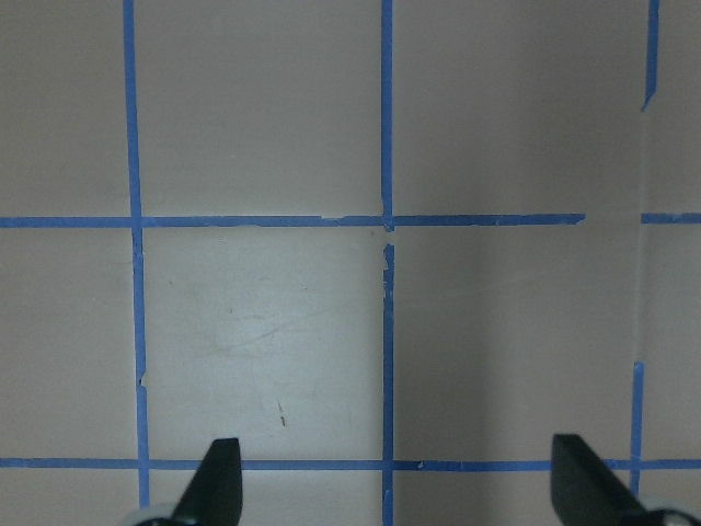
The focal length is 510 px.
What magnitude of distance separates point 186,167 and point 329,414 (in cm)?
27.1

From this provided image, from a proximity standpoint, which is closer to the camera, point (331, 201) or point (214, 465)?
point (214, 465)

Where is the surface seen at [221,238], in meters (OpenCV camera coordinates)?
(-0.124, -0.025, 0.479)

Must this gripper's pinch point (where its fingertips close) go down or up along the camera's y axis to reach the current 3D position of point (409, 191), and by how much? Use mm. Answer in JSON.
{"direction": "up", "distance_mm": 126}

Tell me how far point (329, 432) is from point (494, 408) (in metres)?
0.16

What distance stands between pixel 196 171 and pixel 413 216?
0.21 m

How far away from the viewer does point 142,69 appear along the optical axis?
46.8cm

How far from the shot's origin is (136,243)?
0.48 meters

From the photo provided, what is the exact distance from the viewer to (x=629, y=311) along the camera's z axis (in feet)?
1.56

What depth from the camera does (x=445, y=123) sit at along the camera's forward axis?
0.47m

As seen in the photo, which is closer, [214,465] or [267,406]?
[214,465]

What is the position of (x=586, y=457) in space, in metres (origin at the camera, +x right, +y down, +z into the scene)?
(0.059, 0.049, 0.128)

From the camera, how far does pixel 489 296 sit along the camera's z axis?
0.48 meters

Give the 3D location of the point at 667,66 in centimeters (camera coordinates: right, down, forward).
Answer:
(28.5, -18.0, 45.9)

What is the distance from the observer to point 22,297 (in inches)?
19.15

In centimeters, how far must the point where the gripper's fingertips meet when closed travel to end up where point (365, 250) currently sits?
32.5

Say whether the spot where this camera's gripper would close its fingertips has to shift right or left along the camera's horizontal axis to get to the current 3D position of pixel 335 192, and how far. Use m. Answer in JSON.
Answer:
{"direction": "left", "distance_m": 0.029}

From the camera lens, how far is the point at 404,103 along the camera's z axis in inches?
18.35

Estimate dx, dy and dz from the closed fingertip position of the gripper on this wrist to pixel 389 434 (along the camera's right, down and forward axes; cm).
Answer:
(2.2, 10.6, 33.0)

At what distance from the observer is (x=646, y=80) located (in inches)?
18.11

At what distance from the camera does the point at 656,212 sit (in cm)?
46.9

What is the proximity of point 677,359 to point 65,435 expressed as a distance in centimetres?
59.4

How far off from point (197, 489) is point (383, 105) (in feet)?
1.33

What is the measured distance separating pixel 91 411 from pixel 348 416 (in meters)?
0.25
